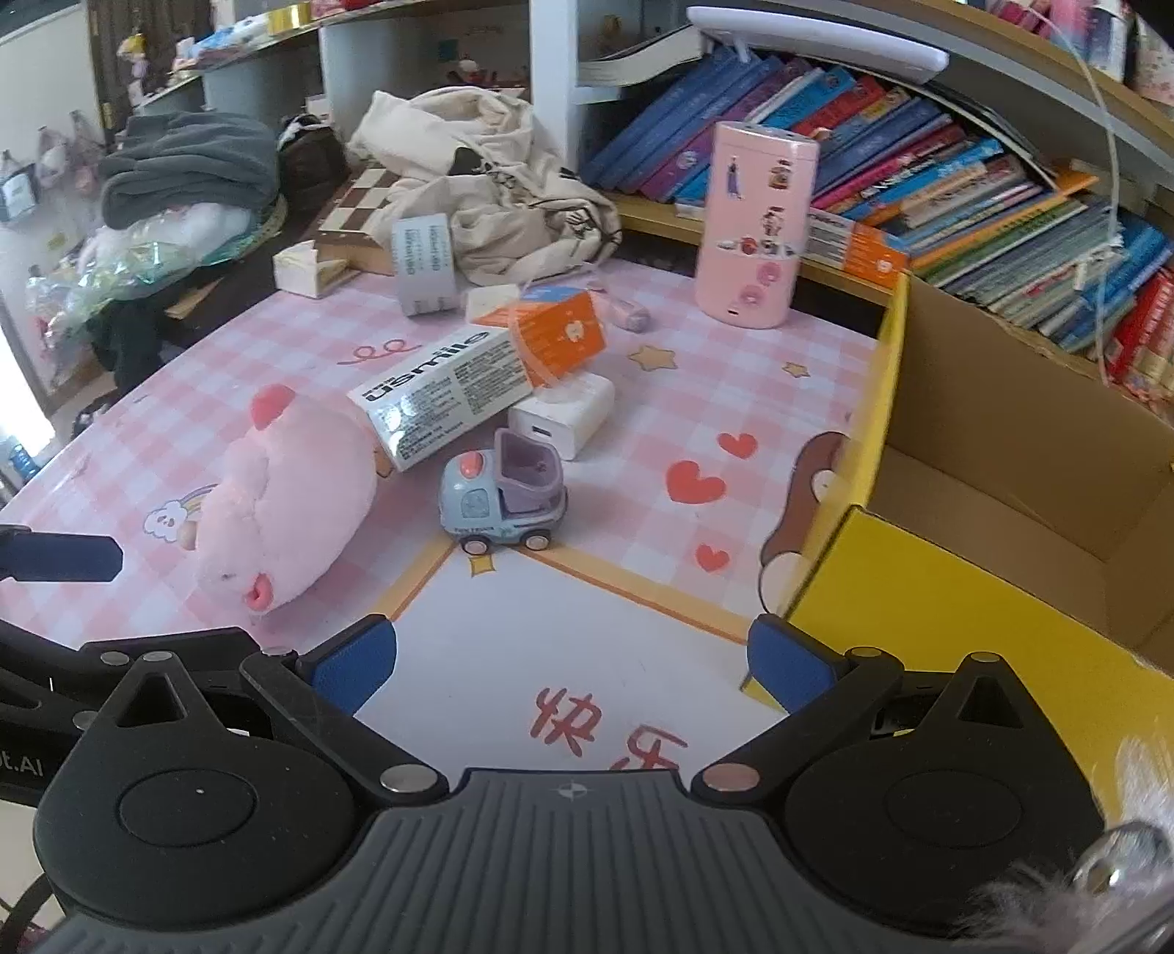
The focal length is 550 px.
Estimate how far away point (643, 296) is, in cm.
45.7
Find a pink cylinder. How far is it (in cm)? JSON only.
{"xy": [756, 227], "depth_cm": 36.3}
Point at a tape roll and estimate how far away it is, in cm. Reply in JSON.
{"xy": [422, 267], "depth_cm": 38.1}
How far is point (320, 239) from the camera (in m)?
0.48
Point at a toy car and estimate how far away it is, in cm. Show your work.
Position in the image: (503, 500)
Edge pixels: (438, 495), (565, 485)
Apparent size = sqrt((565 - 438)**2 + (495 - 485)**2) = 127 px
Physical size ~ 5.9 cm
Distance = focal length * physical size / apparent size = 550 * 5.9 / 127 = 25.6 cm
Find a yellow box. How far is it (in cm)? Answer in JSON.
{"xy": [1028, 514], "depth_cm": 26.3}
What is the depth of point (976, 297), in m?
0.41
